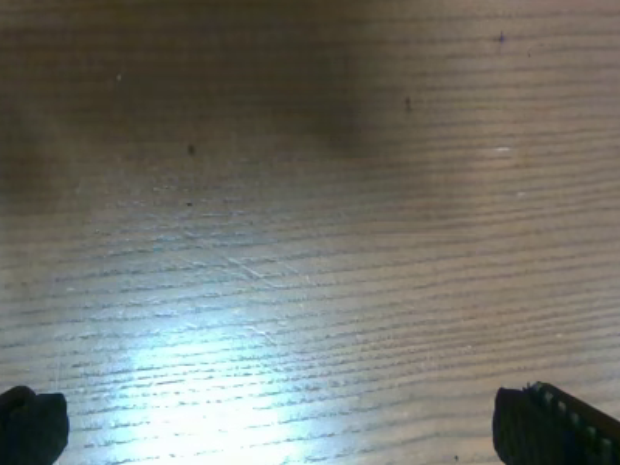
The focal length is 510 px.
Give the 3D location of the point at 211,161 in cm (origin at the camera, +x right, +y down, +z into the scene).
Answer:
(-2.9, -2.1, 14.7)

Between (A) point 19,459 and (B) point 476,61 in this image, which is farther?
(B) point 476,61

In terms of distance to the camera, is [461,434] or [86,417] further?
[461,434]

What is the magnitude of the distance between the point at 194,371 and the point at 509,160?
0.413 ft

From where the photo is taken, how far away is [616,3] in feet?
0.58

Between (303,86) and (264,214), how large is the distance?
0.04m

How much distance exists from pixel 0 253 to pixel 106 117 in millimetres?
48

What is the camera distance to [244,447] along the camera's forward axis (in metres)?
0.17

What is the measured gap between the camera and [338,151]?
157 millimetres

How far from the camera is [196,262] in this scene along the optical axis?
150 mm

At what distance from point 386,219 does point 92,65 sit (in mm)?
99

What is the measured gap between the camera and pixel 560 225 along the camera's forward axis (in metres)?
0.19

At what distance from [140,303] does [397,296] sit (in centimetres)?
8.4

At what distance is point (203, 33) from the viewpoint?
14.0cm

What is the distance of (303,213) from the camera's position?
158 mm

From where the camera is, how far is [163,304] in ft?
0.49

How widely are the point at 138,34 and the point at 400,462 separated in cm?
16.7

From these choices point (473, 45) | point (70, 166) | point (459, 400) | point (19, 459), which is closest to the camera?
point (19, 459)

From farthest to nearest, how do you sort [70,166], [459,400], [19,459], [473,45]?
1. [459,400]
2. [473,45]
3. [70,166]
4. [19,459]

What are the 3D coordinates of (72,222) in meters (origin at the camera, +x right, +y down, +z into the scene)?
(-0.067, -0.003, 0.138)

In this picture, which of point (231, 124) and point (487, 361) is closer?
point (231, 124)

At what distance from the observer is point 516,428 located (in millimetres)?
97

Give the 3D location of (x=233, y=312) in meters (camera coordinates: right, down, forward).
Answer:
(-0.024, 0.025, 0.156)
